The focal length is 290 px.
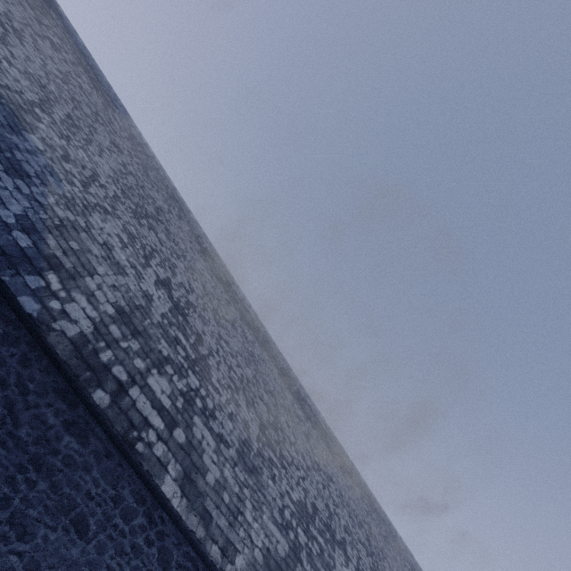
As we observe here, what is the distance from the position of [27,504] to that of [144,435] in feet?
5.91

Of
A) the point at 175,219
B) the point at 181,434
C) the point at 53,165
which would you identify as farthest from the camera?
the point at 175,219

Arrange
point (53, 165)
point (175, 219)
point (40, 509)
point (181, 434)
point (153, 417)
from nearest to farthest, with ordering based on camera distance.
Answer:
point (40, 509) < point (153, 417) < point (181, 434) < point (53, 165) < point (175, 219)

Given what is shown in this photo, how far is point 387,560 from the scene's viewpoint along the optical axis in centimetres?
1275

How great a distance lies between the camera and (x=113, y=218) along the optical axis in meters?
8.14

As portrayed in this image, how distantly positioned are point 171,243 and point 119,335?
5.06 metres

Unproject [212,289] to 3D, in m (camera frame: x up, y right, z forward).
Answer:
(-0.16, -2.97, 11.67)

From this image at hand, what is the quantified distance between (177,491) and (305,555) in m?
5.02

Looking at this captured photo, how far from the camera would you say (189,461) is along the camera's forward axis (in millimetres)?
6168

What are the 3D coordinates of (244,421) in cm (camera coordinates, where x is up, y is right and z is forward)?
(-420, -128, 880)

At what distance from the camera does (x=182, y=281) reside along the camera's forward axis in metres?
9.80

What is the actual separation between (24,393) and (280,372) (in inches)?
396

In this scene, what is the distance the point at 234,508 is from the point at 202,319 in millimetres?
5323

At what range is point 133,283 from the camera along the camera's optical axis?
24.5 feet

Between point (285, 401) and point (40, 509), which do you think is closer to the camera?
point (40, 509)

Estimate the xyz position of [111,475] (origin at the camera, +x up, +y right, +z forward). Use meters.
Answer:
(-3.41, -3.13, 5.13)

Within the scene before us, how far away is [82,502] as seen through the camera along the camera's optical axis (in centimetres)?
488

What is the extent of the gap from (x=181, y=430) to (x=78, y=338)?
293 cm

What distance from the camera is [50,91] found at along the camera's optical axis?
8562 millimetres

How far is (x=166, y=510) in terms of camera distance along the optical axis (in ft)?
17.3

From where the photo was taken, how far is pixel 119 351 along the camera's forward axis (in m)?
6.06

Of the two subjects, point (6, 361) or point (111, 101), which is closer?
point (6, 361)

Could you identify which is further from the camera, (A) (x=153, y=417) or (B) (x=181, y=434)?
(B) (x=181, y=434)
